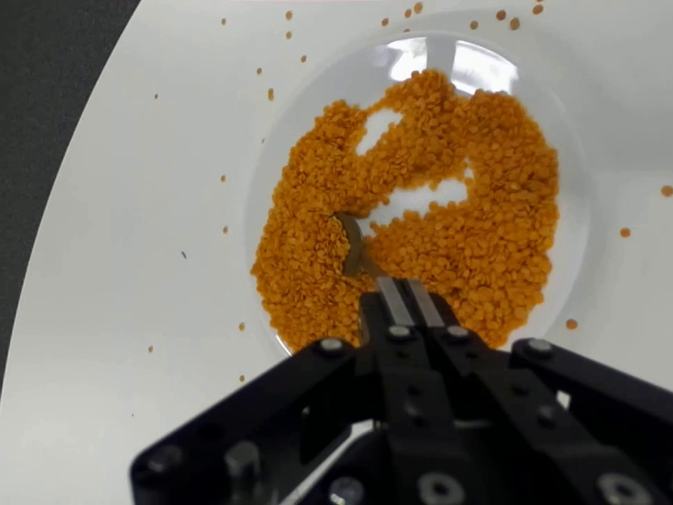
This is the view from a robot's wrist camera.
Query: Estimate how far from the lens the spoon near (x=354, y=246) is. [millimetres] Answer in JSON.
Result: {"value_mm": 266}
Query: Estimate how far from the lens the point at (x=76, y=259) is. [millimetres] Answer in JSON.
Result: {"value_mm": 445}
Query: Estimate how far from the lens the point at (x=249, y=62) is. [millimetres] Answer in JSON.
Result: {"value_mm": 337}
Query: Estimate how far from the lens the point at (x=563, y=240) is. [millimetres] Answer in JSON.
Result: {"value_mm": 211}
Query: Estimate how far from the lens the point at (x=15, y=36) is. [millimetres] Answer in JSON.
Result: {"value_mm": 2336}
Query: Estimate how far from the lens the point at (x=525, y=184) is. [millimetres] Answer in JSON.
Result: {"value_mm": 219}
